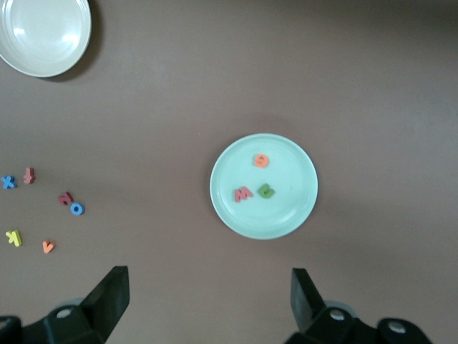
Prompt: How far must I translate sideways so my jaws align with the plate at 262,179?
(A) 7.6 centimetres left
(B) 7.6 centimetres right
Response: (B)

